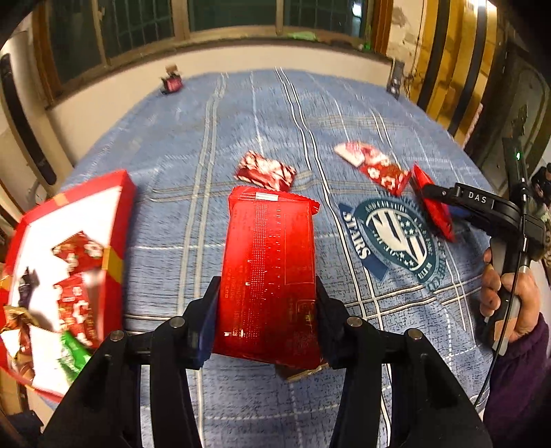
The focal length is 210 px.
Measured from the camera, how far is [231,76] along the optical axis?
493 mm

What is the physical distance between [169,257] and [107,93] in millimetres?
1687

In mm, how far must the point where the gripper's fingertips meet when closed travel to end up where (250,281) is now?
27

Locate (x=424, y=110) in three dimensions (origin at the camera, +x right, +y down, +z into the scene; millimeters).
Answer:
(1121, -815, 1017)

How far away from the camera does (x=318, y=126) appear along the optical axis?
0.344m

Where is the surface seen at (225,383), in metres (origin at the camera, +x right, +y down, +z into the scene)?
(-0.032, 0.125, 0.133)

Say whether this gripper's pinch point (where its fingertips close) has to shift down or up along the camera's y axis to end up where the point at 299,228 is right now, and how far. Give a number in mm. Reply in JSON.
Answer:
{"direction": "up", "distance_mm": 33}

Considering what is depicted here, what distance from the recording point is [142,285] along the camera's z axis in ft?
0.592

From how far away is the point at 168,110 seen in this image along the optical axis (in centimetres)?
41.0

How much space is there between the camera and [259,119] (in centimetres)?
31.6

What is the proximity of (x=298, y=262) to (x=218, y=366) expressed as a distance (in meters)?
0.114

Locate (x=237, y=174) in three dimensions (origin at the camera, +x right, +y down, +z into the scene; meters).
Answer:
(-0.036, -0.066, 0.266)

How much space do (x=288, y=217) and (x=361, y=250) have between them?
12.5cm

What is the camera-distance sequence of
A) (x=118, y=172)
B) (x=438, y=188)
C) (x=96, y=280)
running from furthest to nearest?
1. (x=118, y=172)
2. (x=438, y=188)
3. (x=96, y=280)

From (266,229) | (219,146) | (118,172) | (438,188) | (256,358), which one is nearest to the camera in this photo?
(256,358)

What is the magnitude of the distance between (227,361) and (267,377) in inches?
1.37

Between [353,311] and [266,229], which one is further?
[353,311]

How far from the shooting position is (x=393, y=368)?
0.197 ft

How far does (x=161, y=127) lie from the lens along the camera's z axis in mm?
364

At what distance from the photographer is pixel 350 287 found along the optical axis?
185 millimetres

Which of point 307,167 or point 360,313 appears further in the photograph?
point 307,167

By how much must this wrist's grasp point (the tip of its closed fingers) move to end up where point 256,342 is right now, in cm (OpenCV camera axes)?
(-0.4, 2.1, -4.0)

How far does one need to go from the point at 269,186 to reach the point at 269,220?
0.132m

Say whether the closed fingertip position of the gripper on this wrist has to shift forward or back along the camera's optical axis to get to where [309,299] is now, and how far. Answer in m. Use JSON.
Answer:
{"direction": "back", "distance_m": 0.031}

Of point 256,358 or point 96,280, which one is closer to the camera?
point 256,358

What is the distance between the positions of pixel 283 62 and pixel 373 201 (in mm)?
1284

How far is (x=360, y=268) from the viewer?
196mm
